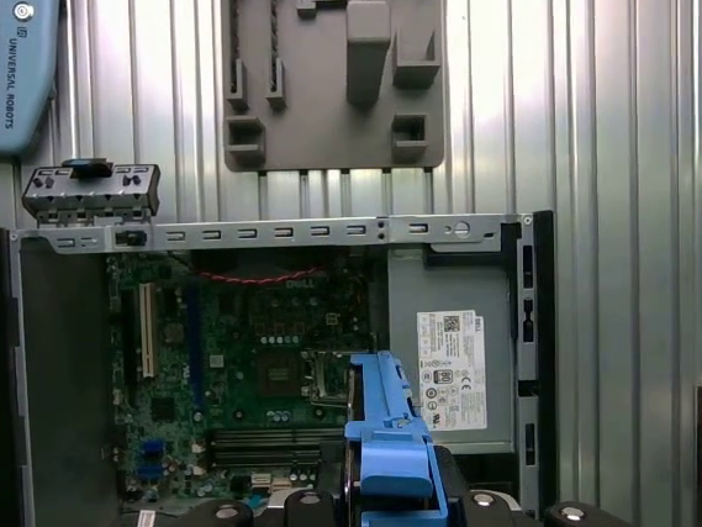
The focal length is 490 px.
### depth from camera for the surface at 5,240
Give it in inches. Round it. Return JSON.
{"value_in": 12}

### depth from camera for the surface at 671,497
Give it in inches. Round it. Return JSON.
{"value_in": 18}

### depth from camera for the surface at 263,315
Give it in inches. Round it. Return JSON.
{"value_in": 18}

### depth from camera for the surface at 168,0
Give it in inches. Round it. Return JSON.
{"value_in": 18}

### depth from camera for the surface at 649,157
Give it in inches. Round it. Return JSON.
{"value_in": 18}

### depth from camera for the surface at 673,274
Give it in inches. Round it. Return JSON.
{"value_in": 18}

